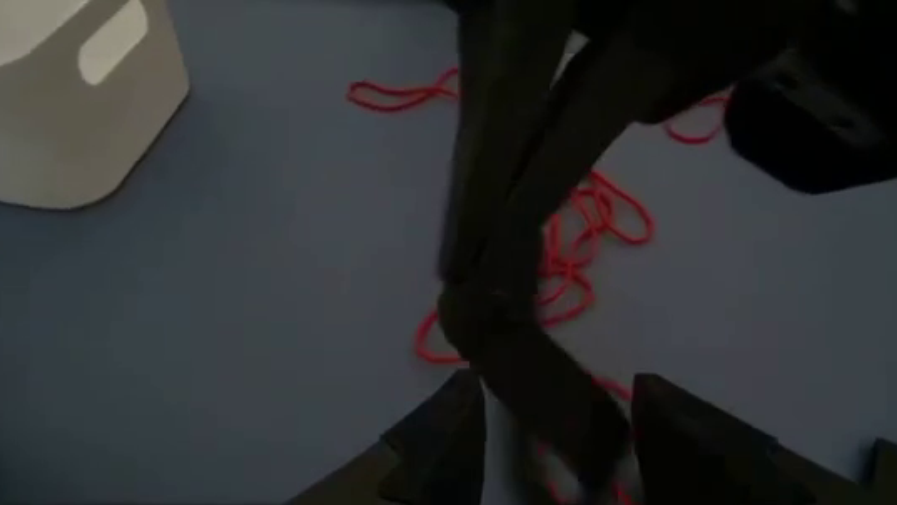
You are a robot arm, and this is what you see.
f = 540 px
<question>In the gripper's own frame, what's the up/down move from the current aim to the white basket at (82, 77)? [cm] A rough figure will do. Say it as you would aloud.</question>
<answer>up: seven centimetres</answer>
